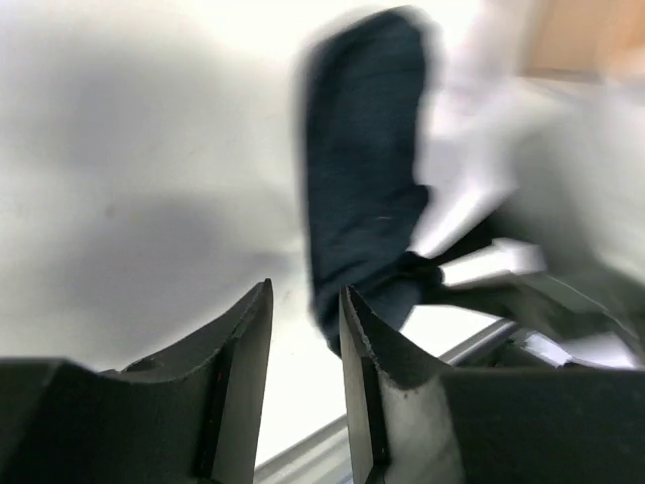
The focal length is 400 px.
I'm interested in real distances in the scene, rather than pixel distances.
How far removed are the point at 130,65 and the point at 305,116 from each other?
0.234 feet

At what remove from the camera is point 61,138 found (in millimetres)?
109

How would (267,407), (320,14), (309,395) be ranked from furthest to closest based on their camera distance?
(309,395), (267,407), (320,14)

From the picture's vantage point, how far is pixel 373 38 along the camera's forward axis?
161mm

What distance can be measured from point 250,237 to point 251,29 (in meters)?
0.08

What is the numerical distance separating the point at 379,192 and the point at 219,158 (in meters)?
0.09

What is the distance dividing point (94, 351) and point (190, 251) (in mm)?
48

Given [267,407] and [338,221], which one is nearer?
[338,221]

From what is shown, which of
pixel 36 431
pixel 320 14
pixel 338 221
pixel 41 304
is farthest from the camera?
pixel 338 221

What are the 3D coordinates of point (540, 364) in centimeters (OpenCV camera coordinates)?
(25.7, 14.0, 45.7)

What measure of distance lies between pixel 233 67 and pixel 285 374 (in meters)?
0.16

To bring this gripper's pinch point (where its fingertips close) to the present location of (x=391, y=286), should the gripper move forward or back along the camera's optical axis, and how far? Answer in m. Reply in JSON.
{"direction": "forward", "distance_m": 0.069}

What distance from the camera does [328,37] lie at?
0.16 meters

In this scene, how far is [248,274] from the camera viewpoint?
175 millimetres

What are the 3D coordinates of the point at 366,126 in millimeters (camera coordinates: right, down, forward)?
(21, -54, 180)

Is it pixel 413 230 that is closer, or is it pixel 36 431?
pixel 36 431

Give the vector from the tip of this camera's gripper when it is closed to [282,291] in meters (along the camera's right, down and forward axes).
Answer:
(-0.013, 0.006, 0.045)

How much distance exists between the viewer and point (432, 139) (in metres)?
0.23

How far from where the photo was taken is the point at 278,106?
0.15 m

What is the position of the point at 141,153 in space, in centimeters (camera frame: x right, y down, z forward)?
(-5.7, -2.9, 12.5)

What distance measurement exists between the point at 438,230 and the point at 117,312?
215 millimetres

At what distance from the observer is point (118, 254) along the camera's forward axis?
0.434 ft

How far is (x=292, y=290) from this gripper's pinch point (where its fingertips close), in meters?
0.05

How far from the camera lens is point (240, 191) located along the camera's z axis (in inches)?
6.17

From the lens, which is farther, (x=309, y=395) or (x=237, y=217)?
(x=309, y=395)

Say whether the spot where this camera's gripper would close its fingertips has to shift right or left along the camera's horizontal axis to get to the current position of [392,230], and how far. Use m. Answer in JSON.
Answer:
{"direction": "right", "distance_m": 0.045}

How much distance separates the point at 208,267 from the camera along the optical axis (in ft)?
0.52
